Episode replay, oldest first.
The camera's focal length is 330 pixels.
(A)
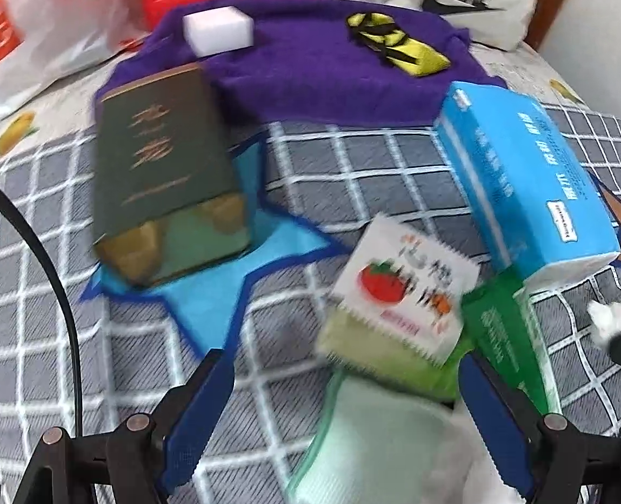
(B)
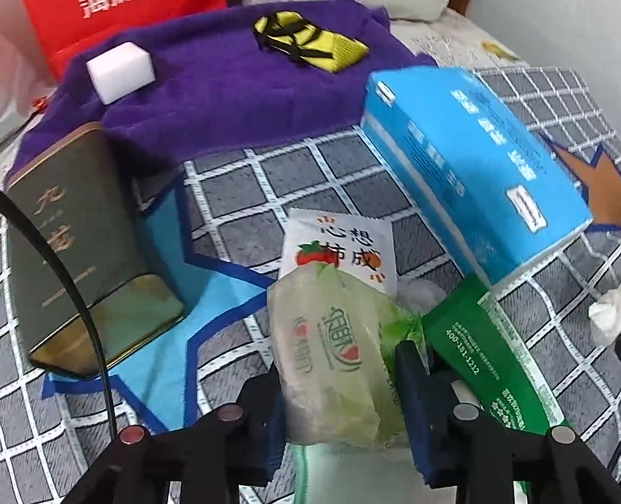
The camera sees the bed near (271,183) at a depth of 21.5 cm.
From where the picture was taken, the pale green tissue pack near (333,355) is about 10.4 cm away.
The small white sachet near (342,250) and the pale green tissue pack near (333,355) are 8.5 cm apart.
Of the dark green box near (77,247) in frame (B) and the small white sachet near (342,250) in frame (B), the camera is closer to the dark green box.
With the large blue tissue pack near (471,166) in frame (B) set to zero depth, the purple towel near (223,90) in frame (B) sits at 9.5 cm.
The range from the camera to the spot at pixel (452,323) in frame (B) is 14.1 cm.
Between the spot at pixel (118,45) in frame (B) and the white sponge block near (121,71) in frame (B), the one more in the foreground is the white sponge block near (121,71) in frame (B).
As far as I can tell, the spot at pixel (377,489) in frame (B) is 11.7 cm from the camera.
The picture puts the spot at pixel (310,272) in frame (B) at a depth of 12.2 cm.
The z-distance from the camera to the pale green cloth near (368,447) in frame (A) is 13.1 cm.
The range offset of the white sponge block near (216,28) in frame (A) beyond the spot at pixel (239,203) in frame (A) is 9.8 cm.
